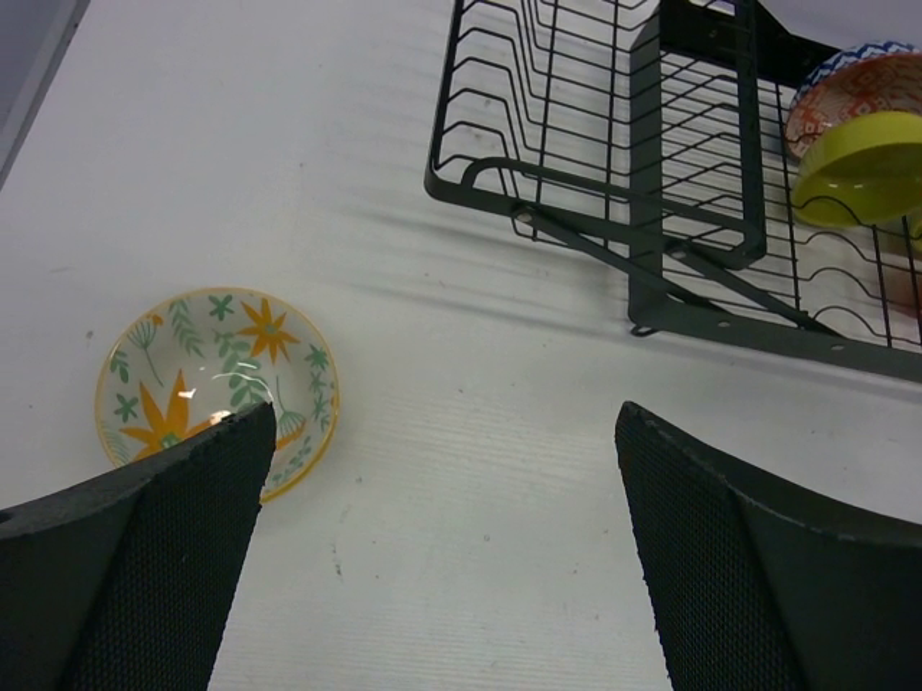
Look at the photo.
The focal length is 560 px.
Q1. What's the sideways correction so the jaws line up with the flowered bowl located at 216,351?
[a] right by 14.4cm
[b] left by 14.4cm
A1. b

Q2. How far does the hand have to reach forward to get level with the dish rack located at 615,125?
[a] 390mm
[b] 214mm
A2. a

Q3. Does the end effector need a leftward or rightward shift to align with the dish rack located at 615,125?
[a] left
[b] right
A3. b

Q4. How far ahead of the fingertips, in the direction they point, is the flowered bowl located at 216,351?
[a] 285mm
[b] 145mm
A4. b

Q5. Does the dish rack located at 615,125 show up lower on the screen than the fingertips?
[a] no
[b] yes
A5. a

